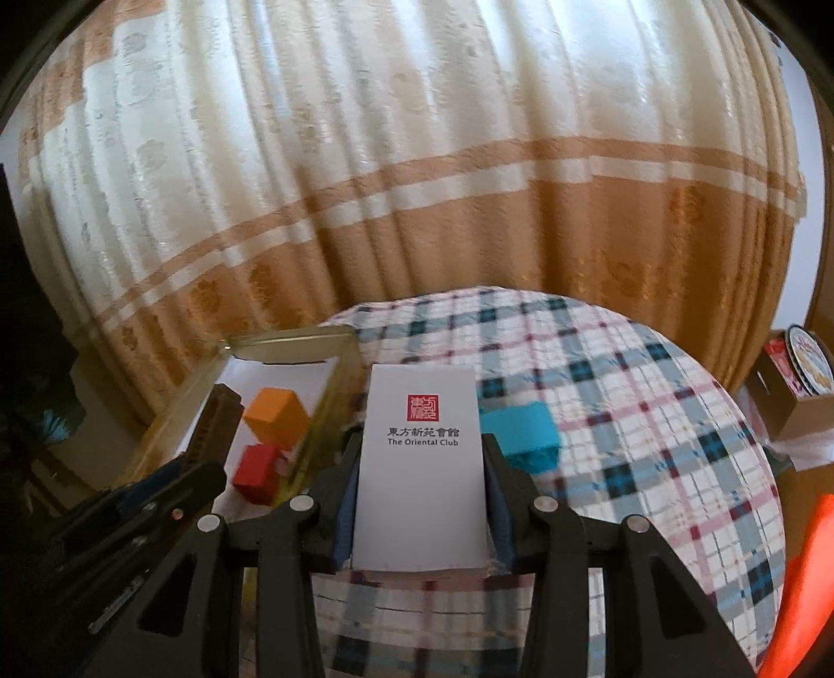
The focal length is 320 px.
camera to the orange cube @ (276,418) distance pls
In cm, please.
23.6 cm
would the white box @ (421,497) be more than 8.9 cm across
no
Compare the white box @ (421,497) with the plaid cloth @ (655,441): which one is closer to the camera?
the white box
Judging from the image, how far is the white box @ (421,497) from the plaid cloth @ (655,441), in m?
0.188 m
